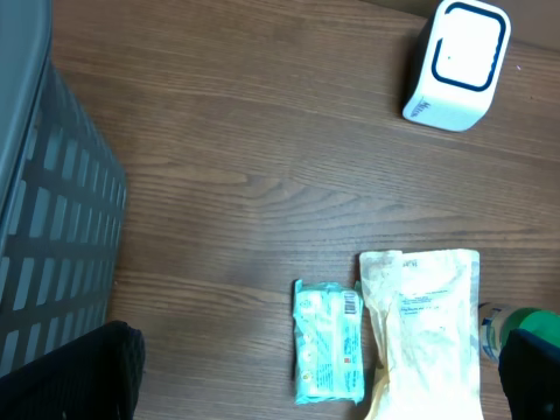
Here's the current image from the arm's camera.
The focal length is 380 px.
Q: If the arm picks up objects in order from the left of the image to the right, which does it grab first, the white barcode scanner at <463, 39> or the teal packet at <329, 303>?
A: the teal packet
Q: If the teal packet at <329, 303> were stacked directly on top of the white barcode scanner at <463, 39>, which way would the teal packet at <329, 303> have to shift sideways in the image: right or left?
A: right
